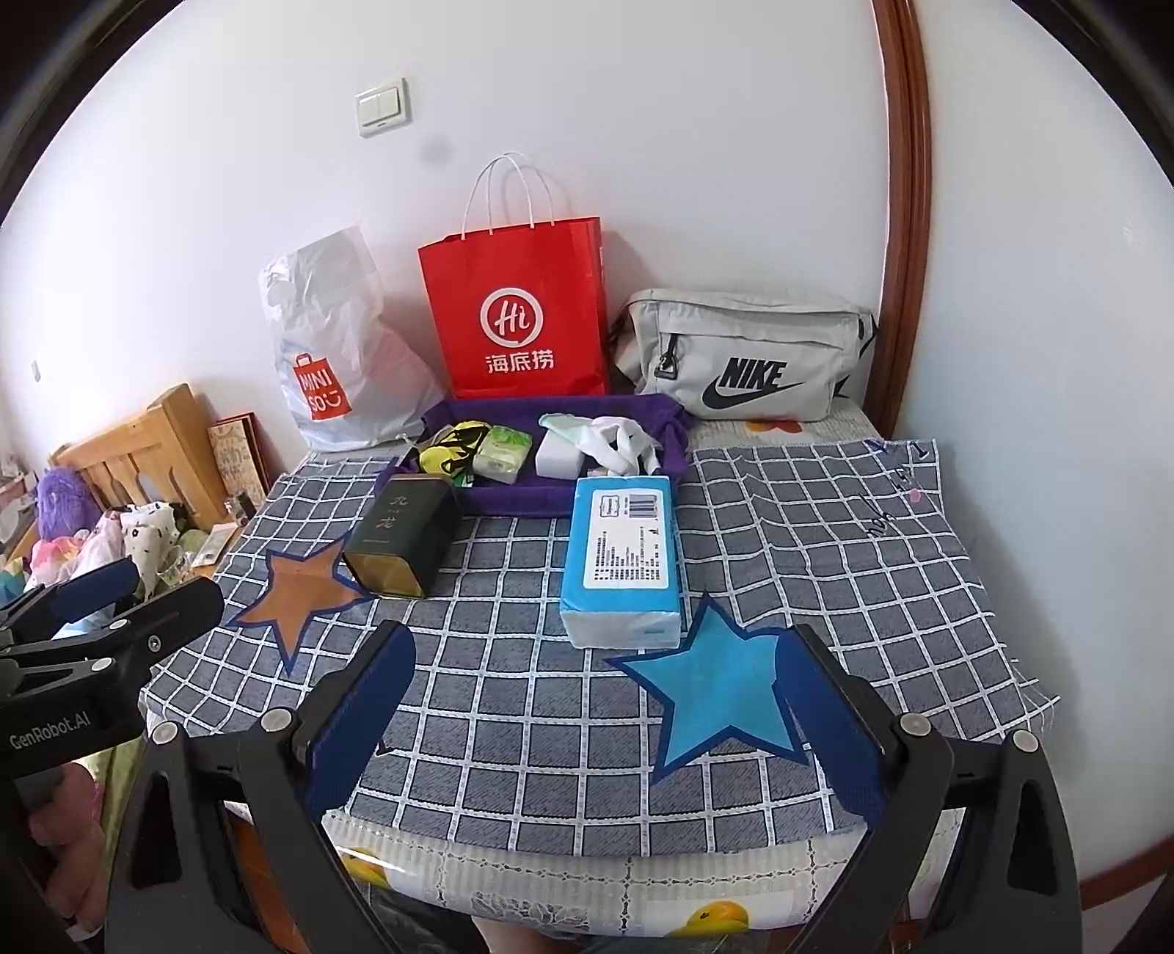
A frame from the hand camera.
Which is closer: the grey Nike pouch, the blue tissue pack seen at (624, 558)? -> the blue tissue pack
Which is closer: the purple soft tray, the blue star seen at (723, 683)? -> the blue star
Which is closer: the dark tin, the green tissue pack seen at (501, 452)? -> the dark tin
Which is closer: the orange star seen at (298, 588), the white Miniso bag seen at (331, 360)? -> the orange star
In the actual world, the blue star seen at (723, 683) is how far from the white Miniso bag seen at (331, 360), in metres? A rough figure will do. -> about 0.58m
